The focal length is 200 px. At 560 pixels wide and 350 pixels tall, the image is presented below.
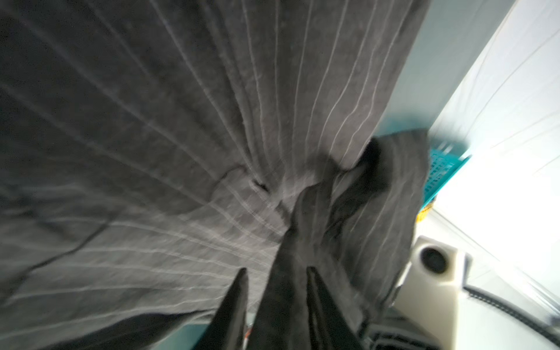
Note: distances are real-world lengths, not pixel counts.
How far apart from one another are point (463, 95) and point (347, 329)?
0.569 meters

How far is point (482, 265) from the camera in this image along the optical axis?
652 mm

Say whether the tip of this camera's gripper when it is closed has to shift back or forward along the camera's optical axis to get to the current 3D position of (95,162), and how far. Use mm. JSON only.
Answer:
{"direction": "back", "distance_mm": 35}

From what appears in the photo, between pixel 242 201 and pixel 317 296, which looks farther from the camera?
pixel 242 201

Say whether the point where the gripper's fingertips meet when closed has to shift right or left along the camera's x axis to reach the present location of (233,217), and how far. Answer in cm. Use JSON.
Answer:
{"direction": "left", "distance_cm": 2.6}

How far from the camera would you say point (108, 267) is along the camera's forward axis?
8.4 centimetres

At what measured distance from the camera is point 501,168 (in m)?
0.460

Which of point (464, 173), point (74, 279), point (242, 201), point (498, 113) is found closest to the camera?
point (74, 279)

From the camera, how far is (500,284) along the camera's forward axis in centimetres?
62.3

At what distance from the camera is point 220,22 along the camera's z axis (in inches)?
2.22

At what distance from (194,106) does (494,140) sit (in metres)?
0.632

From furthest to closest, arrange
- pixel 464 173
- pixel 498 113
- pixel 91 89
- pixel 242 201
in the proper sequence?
pixel 464 173
pixel 498 113
pixel 242 201
pixel 91 89

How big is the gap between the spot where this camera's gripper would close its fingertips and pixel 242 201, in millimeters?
46

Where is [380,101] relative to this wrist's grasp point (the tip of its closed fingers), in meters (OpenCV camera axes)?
(0.059, -0.087, 0.017)

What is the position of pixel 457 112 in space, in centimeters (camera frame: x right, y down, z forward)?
(42.5, -12.8, 46.2)

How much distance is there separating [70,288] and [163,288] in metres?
0.055

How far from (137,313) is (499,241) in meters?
0.901

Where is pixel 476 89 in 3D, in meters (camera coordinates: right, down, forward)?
(0.411, -0.155, 0.405)

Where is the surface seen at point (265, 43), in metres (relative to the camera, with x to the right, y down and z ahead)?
(-0.004, -0.040, 0.067)

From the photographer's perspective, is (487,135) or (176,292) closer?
(176,292)

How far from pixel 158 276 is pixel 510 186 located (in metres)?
0.721

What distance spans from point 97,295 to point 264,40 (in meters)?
0.121

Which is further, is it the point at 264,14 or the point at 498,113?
the point at 498,113

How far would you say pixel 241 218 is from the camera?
126 mm

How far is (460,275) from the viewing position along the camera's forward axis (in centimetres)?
15.6

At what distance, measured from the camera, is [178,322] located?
5.86 inches

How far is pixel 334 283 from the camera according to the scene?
0.390 ft
